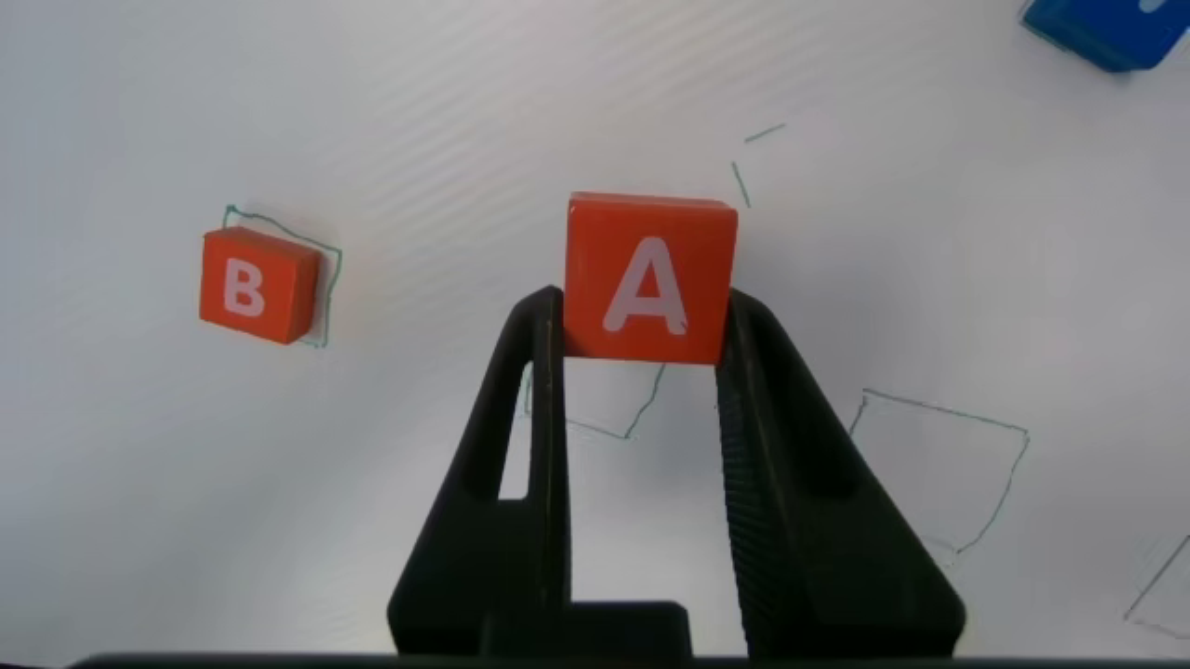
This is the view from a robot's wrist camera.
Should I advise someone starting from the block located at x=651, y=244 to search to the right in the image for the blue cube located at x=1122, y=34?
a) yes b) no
a) yes
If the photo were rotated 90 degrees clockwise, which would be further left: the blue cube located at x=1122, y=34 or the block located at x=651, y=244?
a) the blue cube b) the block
b) the block
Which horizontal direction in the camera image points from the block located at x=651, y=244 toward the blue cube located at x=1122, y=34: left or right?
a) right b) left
a) right
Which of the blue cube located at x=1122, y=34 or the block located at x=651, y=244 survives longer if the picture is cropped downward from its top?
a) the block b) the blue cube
a) the block
